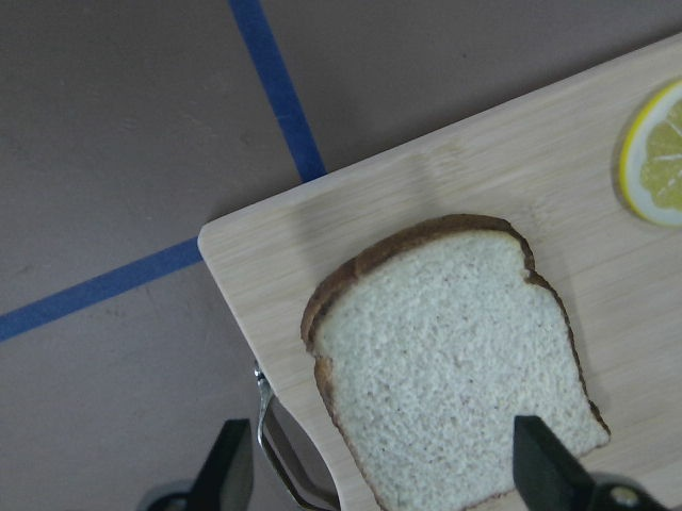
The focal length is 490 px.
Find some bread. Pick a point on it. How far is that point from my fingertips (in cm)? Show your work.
Where the fingertips would meet: at (380, 437), depth ≈ 16.0 cm
Bread: at (437, 334), depth ≈ 19.3 cm
Forward = object depth - fingertip depth = 19.3 - 16.0 = 3.3 cm
Right of the fingertips ≈ 2.4 cm
Down from the fingertips ≈ -2.8 cm
Total distance = sqrt(forward^2 + right^2 + down^2) = sqrt(3.3^2 + 2.4^2 + (-2.8)^2) = 4.9 cm
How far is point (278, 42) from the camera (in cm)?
17.1
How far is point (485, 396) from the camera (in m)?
0.207
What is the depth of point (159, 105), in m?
0.174
